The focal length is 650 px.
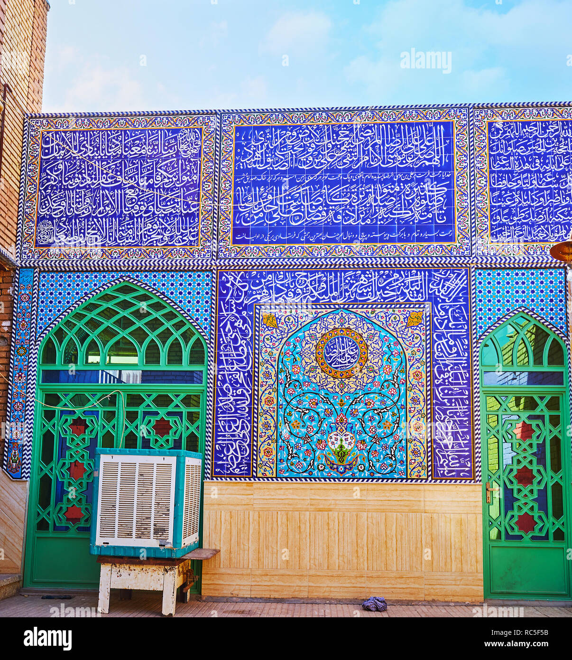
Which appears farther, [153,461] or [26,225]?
[26,225]

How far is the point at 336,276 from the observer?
6734 millimetres

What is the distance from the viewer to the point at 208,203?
22.9 ft

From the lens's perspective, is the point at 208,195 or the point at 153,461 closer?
the point at 153,461

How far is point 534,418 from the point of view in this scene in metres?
6.55

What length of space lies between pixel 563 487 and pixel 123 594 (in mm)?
4433

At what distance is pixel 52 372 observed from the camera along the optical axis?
6.86 metres

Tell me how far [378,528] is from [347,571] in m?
0.51

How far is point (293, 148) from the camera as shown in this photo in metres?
7.04

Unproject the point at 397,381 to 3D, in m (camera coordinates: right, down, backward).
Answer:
(1.12, 0.52, -6.53)

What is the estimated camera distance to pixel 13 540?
6.57 m

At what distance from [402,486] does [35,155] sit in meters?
5.31

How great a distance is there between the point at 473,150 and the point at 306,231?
6.46ft

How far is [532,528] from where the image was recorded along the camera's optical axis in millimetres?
6387

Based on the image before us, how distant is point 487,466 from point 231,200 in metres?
3.81

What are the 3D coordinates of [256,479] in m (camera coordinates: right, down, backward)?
(-0.29, 1.48, -6.45)

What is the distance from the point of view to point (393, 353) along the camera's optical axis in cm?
657

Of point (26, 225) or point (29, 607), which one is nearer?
point (29, 607)

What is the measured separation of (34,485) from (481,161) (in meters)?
5.75

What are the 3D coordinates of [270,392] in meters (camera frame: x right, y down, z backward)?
(-0.16, 0.64, -6.57)

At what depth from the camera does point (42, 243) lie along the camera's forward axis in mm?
7043
